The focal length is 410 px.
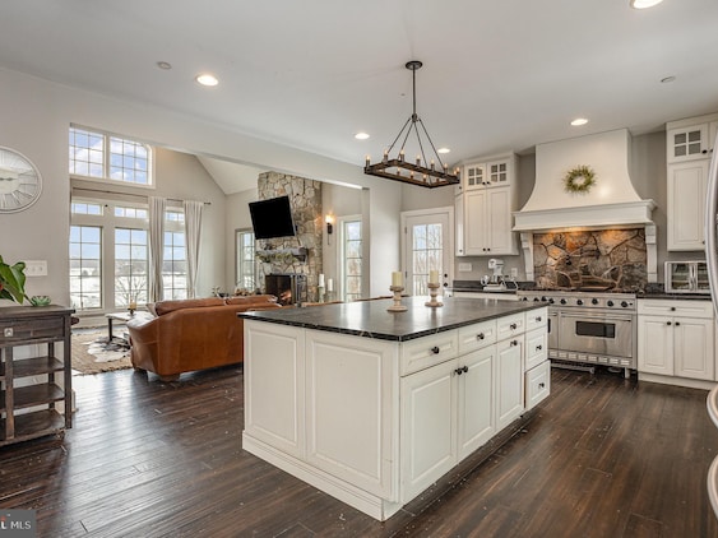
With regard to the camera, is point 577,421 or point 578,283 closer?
point 577,421

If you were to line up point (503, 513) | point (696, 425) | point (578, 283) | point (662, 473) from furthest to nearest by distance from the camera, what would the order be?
point (578, 283)
point (696, 425)
point (662, 473)
point (503, 513)

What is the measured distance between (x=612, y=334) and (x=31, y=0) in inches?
224

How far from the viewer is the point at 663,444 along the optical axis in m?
2.83

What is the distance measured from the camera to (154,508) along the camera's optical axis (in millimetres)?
2063

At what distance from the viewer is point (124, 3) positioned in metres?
2.44

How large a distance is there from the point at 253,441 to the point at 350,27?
2783 millimetres

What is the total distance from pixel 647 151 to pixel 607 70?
2124 millimetres

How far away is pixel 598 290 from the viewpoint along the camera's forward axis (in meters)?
4.81

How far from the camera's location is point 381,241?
6.73m

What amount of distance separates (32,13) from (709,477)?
13.0 ft

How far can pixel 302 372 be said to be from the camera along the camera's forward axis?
2.34m

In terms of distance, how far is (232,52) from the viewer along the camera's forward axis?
3013 mm

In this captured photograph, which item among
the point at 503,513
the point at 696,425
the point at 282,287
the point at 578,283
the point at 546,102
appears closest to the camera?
the point at 503,513

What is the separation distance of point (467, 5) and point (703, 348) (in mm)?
3954

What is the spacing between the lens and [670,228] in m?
4.47

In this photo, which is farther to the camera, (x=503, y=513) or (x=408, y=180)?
(x=408, y=180)

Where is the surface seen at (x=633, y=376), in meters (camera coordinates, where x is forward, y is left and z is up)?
(4.52, -3.01, -1.18)

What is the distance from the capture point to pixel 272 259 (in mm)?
8788

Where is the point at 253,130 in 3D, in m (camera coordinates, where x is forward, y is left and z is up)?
(4.72, 1.22, 1.59)

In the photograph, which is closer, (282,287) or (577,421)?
(577,421)

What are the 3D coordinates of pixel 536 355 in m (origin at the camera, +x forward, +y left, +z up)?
(3.40, -1.46, -0.71)

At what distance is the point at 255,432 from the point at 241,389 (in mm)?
1481
